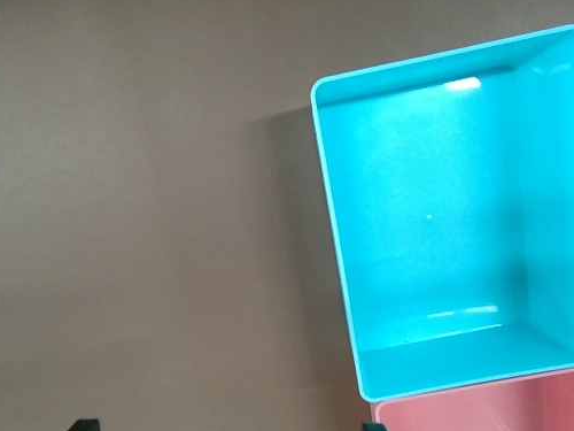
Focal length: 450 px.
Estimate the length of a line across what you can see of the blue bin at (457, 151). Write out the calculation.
Actual size: about 32.3 cm
Edges: (446, 51), (500, 377)
Apparent size = sqrt((500 - 446)^2 + (377 - 51)^2) = 330 px
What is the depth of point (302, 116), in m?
0.495
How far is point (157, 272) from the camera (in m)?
0.539
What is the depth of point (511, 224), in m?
0.521
